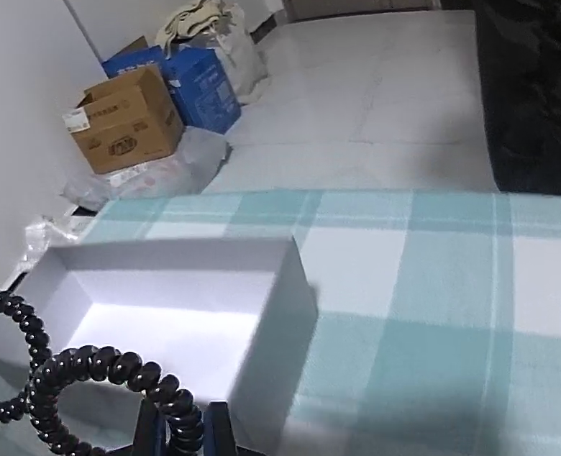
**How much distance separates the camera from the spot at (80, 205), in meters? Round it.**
About 1.22 meters.

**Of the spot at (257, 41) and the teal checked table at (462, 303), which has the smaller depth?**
The teal checked table at (462, 303).

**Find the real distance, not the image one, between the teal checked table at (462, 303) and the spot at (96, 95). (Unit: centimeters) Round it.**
About 127 centimeters.

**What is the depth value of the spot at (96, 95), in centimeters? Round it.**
About 123 centimeters.

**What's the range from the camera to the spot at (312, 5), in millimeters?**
About 2358 millimeters.

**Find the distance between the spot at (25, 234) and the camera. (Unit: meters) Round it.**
About 1.09 meters.

